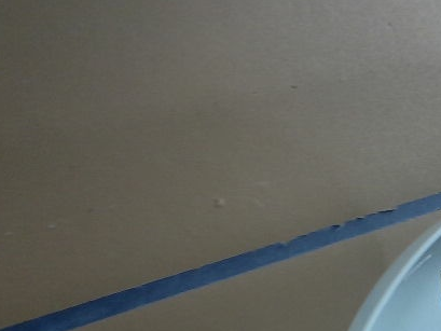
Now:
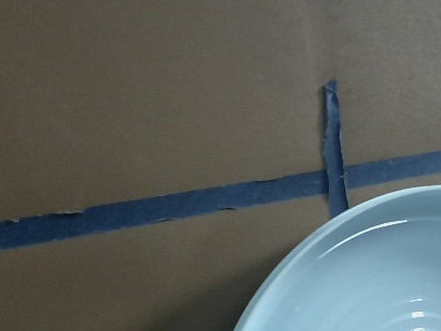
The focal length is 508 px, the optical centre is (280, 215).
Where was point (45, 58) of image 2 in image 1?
[300, 128]
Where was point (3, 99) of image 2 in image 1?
[278, 159]
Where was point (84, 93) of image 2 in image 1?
[324, 149]
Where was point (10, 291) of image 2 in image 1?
[291, 287]
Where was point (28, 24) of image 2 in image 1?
[289, 107]
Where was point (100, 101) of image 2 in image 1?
[334, 154]
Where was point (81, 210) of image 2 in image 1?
[327, 228]
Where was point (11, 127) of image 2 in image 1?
[284, 177]
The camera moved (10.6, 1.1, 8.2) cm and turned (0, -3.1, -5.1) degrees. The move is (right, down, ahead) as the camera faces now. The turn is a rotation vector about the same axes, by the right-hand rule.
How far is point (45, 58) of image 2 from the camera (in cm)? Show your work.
In image 1: (300, 128)
Lens distortion: small
With the camera's turn undone = (300, 128) rotated by (0, 3.1, 5.1) degrees = (335, 131)
Parallax in x = 335 - 45 = 290 px
Pixels from centre = 335 - 280 = 55 px
Depth = (focal length * move right - pixels from centre * move ahead) / parallax = (508 * 10.6 - 55 * 8.2) / 290 = (5384.8 - 451) / 290 = 4933.8 / 290 = 17.0 cm
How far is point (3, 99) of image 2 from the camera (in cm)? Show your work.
In image 1: (278, 159)
Lens distortion: small
With the camera's turn undone = (278, 159) rotated by (0, 3.1, 5.1) degrees = (310, 160)
Parallax in x = 310 - 3 = 307 px
Pixels from centre = 310 - 280 = 30 px
Depth = (focal length * move right - pixels from centre * move ahead) / parallax = (508 * 10.6 - 30 * 8.2) / 307 = (5384.8 - 246) / 307 = 5138.8 / 307 = 16.7 cm
